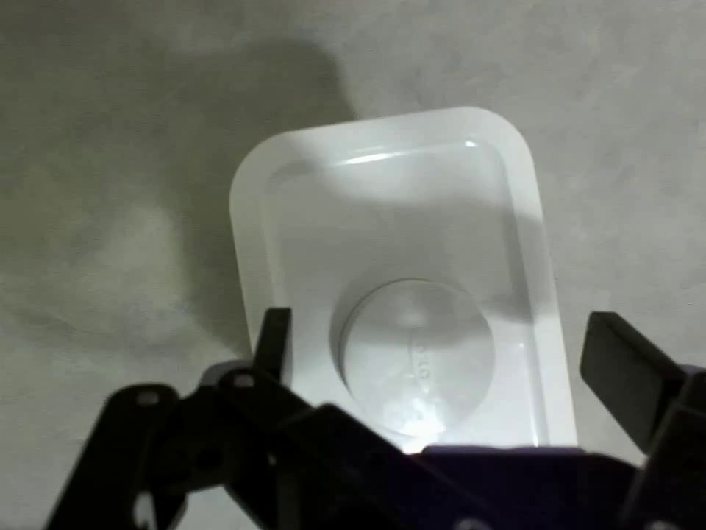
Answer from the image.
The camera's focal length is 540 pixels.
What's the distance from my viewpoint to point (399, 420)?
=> about 180 millimeters
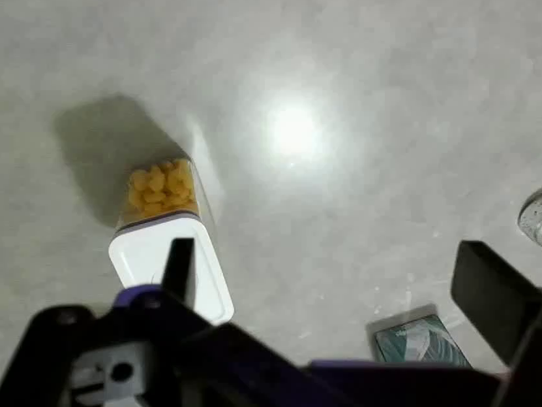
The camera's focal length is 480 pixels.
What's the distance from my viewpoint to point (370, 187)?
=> about 698 millimeters
